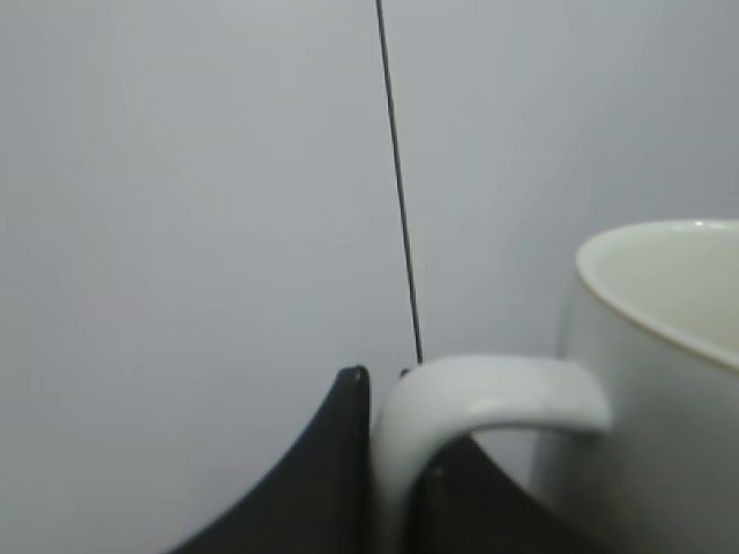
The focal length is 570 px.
Q1. the camera and the spot at <342, 257> less than 200 mm apart? Write 1 for yes and 0 for no.
A1. 0

Q2. Along the viewing direction, how far away is the spot at <281, 231> in mm?
A2. Approx. 409 mm

Q3. Is the camera more than 700 mm away from the spot at <119, 504>? Write 1 for yes and 0 for no.
A3. 0

Q4. please estimate depth for the spot at <328, 362>
Give it in mm.
A4. Approx. 431 mm

Q5. Is the spot at <12, 65> nearer the camera than the spot at <147, 517>, or is it the reverse?
A5. The spot at <12, 65>

Q6. Compute the depth of the spot at <403, 162> in camera coordinates. Give it in mm.
A6. Approx. 421 mm

Q7. Calculate the distance from the spot at <147, 517> to the spot at <119, 504>. Give it in mm.
A7. Approx. 22 mm

